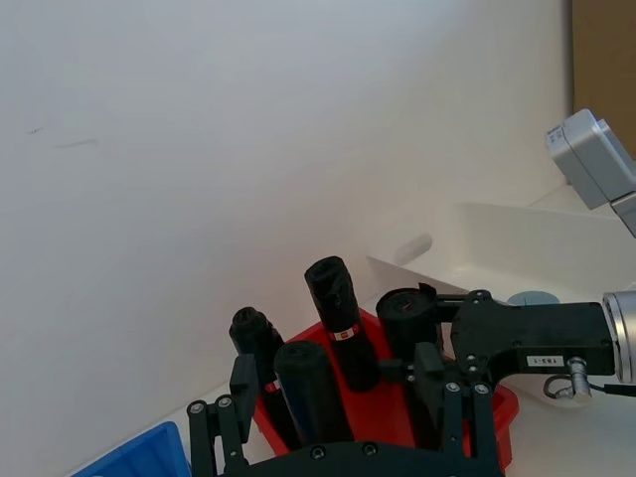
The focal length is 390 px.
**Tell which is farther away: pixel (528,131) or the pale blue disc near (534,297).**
Pixel (528,131).

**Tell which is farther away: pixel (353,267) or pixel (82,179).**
Pixel (353,267).

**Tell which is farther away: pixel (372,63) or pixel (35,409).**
Pixel (372,63).

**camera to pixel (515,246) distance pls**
0.542 metres.

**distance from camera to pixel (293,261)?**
0.555 metres.

